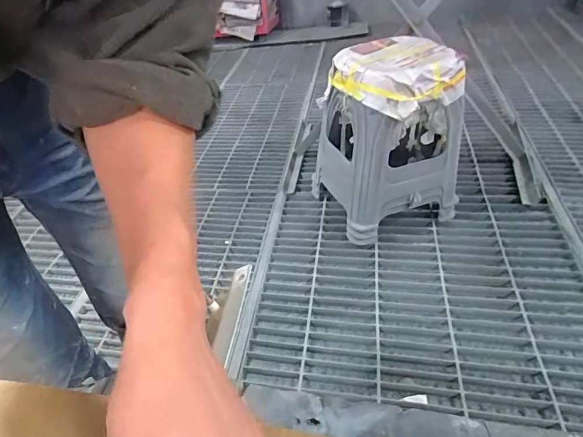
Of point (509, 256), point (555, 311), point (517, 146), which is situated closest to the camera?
point (555, 311)

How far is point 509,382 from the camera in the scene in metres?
0.998

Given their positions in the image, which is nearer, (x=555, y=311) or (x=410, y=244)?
(x=555, y=311)

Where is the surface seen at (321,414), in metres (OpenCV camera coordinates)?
(0.023, 0.150, 0.305)

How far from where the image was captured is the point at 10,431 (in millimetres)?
280

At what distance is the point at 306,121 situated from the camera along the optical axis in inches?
83.46

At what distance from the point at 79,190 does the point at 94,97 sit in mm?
273

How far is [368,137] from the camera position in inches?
47.62

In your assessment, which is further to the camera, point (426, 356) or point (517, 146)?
point (517, 146)

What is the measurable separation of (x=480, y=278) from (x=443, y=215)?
10.69 inches

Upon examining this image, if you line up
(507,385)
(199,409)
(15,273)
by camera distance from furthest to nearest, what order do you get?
(507,385)
(15,273)
(199,409)

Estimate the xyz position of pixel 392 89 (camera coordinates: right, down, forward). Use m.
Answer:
(0.254, -0.327, 1.153)

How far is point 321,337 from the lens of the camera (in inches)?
44.46

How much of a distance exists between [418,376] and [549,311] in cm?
43.0

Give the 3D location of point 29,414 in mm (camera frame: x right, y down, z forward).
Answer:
(-208, 155, 293)

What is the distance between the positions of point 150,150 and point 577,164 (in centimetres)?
179.3

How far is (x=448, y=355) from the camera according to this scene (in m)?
1.068

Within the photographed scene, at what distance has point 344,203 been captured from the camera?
1.378 metres

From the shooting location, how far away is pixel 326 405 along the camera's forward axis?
31.1 centimetres

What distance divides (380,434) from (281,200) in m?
1.358

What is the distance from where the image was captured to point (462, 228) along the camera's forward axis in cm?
150.3

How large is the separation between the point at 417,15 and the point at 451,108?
39.0 centimetres

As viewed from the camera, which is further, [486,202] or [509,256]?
[486,202]
